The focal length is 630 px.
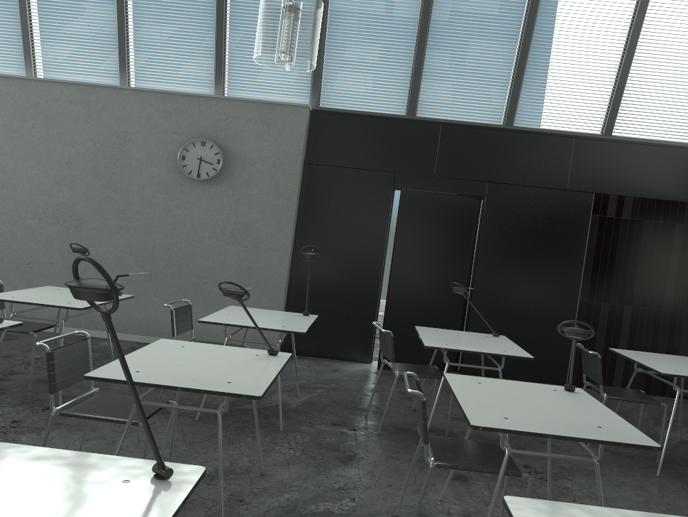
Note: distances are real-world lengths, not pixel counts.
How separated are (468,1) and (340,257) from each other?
109 inches

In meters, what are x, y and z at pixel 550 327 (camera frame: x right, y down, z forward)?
(2.11, 0.70, 6.41)

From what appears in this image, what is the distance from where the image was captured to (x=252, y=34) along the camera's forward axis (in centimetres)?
627

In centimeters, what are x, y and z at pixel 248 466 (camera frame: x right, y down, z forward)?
(-52, 113, 343)

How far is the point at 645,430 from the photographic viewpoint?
502 cm

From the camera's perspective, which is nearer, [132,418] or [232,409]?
[132,418]

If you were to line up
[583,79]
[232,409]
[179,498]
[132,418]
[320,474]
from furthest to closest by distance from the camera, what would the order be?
1. [583,79]
2. [232,409]
3. [320,474]
4. [132,418]
5. [179,498]

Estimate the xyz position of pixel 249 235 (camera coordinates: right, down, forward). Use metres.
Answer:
(-0.94, -0.23, 6.28)

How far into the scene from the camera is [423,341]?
4.17 m

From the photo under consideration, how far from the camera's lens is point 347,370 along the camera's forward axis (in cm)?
608

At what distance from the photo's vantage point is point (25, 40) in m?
6.42

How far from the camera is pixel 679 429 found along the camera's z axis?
478cm

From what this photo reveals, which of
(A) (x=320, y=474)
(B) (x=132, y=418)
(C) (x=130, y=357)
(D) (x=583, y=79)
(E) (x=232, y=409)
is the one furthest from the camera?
(D) (x=583, y=79)

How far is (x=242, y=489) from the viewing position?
3136mm

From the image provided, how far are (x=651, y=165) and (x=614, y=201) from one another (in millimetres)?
506

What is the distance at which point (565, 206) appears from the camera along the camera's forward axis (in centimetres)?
635

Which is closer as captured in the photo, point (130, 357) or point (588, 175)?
point (130, 357)

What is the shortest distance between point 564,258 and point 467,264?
98cm

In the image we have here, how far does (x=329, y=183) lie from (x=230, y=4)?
2.00 m

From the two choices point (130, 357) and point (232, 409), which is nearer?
point (130, 357)

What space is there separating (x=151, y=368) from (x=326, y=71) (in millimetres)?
4371

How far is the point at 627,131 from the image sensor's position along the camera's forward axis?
20.7 ft

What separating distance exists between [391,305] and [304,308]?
915 mm
